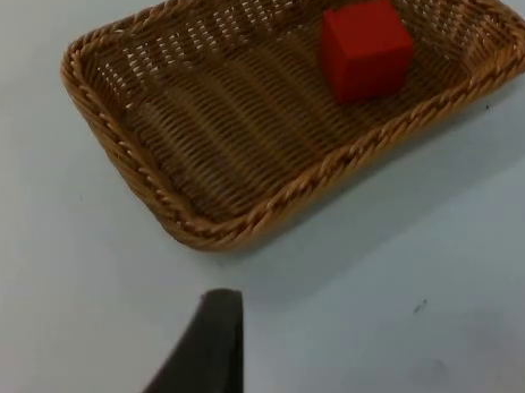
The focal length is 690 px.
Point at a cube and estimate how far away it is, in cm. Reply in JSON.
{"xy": [367, 50], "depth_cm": 46.4}
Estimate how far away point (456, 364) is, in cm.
40.9
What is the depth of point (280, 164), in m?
0.475
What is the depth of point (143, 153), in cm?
47.6
